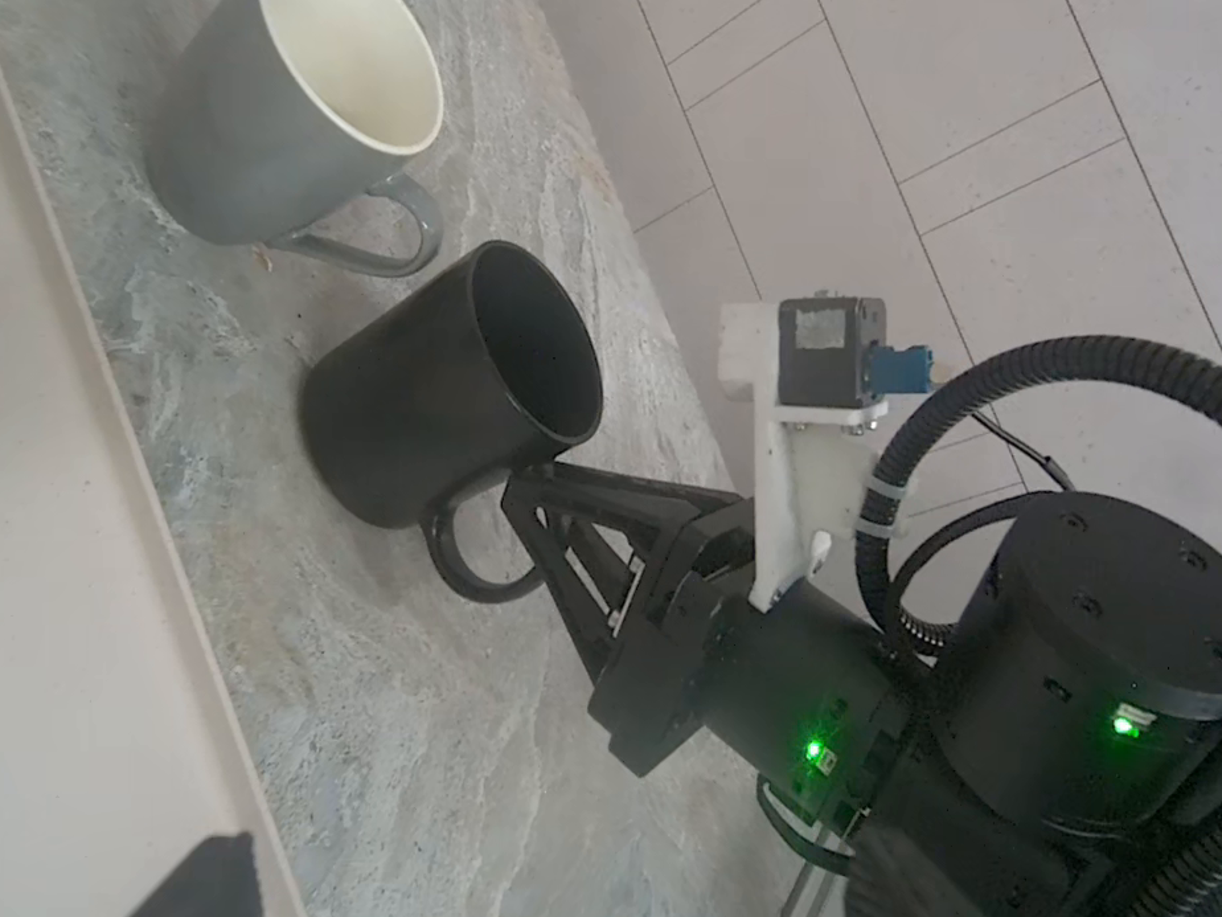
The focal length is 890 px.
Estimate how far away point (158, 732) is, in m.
0.278
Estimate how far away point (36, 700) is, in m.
0.256
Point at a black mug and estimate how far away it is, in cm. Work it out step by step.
Position in the image: (459, 392)
Edges: (335, 496), (571, 302)
Size in the image = √((571 − 335)² + (496 − 302)²) = 306 px
True size ≈ 12.2 cm
Distance = focal length × true size / size in the image = 890 × 12.2 / 306 = 35.5 cm
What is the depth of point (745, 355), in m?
0.302
